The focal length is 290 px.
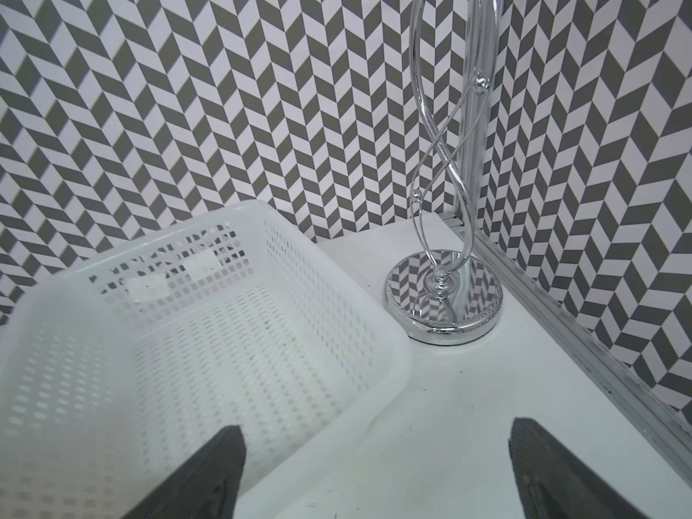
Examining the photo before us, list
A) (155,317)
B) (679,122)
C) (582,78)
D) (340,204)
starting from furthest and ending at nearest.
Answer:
(340,204), (155,317), (582,78), (679,122)

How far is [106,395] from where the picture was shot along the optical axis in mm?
305

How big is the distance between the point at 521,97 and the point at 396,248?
0.249m

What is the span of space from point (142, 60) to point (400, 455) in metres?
0.477

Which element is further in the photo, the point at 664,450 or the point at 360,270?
the point at 360,270

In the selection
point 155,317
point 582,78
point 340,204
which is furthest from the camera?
point 340,204

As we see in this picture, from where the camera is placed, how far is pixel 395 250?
0.473m

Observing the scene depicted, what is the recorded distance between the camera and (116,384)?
1.052 feet

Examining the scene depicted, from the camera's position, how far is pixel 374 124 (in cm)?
43.1

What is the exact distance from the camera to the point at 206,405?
296mm

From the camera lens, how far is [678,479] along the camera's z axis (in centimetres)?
22.5

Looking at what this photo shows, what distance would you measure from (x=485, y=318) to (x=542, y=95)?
0.256 meters

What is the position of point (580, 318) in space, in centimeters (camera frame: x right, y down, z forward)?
(29.2, 6.9, 35.7)

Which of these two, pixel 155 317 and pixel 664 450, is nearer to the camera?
pixel 664 450

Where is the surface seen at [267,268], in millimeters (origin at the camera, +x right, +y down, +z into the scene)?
(-116, 14, 433)

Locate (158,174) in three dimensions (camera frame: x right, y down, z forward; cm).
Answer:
(-26.1, -10.9, 40.8)

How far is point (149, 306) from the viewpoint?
0.387 m

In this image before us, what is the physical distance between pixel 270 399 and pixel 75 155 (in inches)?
15.05

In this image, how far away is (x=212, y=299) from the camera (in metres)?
0.417

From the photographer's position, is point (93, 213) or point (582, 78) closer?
point (582, 78)

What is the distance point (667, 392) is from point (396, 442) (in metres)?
0.274

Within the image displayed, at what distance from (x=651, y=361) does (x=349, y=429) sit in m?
0.333

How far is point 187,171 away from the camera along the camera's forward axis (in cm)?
41.4
